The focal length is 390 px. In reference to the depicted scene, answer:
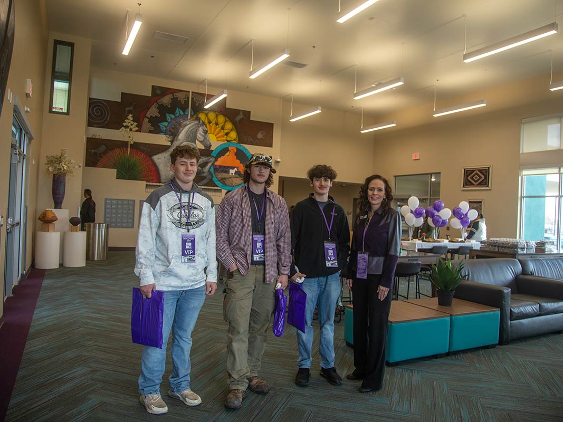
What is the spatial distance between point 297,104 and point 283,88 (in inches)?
64.3

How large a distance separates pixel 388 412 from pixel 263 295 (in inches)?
40.6

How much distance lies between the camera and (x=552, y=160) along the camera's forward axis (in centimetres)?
900

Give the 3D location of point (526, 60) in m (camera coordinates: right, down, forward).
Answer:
(5.41, -3.31, 8.43)

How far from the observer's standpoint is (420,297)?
5929 millimetres

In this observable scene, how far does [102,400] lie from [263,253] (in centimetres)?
129

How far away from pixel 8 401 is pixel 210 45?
311 inches

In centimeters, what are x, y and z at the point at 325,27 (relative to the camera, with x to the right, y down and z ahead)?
(85, -351, 738)

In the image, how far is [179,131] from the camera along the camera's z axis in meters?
11.1

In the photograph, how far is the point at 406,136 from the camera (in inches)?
518

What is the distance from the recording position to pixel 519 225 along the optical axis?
31.5ft

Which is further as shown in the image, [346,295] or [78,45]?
[78,45]

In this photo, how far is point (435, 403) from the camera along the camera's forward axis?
248 centimetres

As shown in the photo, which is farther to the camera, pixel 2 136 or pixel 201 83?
pixel 201 83

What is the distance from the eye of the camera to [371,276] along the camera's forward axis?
2.63 meters

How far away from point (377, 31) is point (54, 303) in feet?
22.9

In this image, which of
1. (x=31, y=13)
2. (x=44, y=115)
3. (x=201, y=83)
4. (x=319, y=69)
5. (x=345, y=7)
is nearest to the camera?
(x=31, y=13)

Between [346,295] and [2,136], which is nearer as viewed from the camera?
[2,136]

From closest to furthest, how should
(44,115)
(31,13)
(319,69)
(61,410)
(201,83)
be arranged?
(61,410), (31,13), (44,115), (319,69), (201,83)

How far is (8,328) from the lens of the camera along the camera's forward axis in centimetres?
344

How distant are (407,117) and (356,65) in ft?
15.2

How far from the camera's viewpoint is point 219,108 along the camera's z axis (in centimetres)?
1167

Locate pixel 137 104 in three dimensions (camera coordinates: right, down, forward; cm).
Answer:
(-397, -293, 1069)
